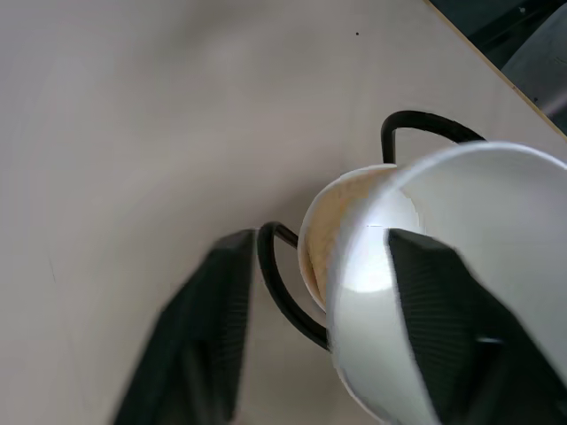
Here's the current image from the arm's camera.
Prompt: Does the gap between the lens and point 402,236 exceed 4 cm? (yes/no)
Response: Yes

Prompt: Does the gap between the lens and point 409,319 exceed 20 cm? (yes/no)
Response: No

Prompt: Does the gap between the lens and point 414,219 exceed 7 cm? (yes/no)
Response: Yes

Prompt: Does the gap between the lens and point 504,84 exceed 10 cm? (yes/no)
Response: Yes

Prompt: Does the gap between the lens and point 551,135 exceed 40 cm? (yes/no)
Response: No

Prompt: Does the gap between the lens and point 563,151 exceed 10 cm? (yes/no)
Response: Yes

